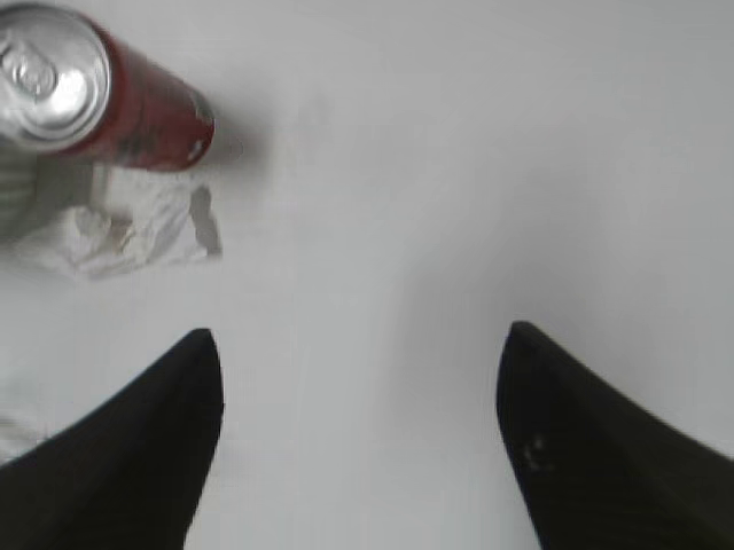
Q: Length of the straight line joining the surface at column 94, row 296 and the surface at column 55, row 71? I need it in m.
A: 0.178 m
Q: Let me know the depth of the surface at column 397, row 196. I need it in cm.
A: 33.8 cm
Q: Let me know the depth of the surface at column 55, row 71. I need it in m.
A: 0.195 m
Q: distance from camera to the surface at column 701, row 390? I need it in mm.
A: 359 mm
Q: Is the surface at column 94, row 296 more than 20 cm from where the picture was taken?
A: yes
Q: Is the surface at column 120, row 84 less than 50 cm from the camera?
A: yes
